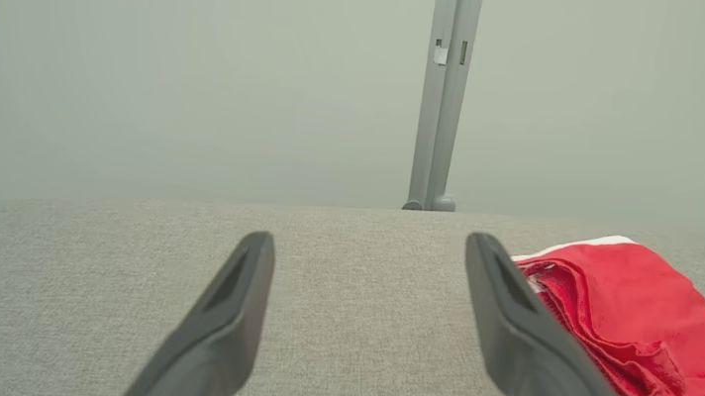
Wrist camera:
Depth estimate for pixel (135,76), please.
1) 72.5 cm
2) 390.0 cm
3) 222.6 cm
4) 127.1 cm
1
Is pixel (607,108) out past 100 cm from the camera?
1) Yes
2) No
2
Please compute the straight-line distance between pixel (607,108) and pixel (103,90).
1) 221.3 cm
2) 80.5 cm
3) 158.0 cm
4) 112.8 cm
2
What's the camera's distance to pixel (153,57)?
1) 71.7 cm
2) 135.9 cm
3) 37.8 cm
1
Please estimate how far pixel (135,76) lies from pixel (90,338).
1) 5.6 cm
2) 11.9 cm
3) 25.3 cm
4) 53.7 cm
4
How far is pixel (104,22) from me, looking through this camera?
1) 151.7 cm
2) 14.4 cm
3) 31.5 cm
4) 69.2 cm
4
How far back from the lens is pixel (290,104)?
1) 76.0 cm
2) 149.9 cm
1
